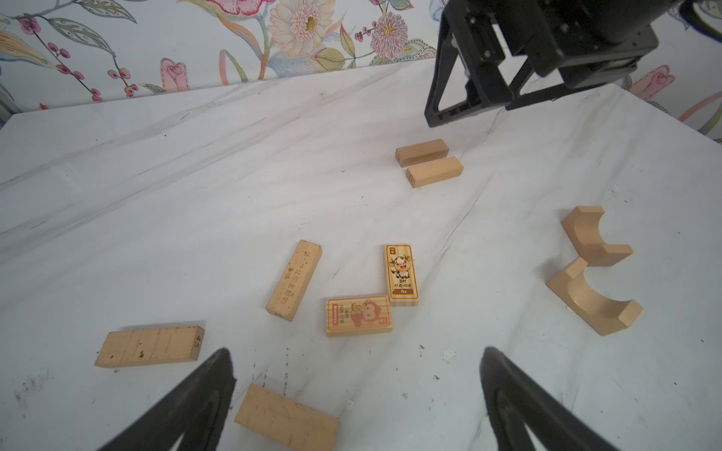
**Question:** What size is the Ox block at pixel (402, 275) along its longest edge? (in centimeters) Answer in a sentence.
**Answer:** It's 5.7 cm long.

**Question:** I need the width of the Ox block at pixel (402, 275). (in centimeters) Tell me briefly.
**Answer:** About 2.8 cm, judging by the image.

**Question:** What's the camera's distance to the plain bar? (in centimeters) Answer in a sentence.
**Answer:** The depth is 18.9 cm.

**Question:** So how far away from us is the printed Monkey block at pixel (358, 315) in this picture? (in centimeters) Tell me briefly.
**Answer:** About 23.4 cm.

